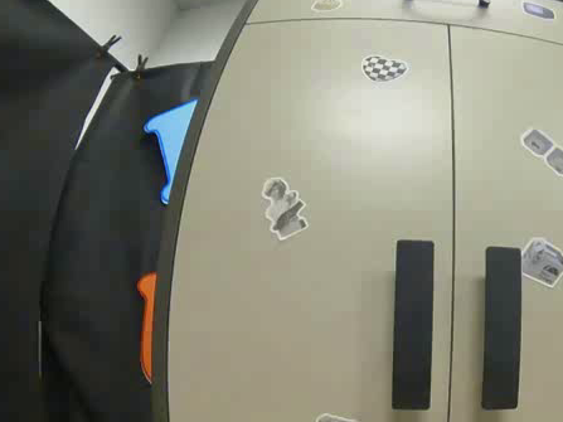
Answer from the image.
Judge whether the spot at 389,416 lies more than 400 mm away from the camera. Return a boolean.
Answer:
False
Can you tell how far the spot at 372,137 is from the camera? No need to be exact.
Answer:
~370 mm.
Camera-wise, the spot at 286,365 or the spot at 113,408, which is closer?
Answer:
The spot at 286,365.
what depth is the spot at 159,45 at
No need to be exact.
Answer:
~1158 mm.
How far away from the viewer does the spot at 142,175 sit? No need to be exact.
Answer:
~933 mm.
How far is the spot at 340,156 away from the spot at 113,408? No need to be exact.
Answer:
~744 mm.
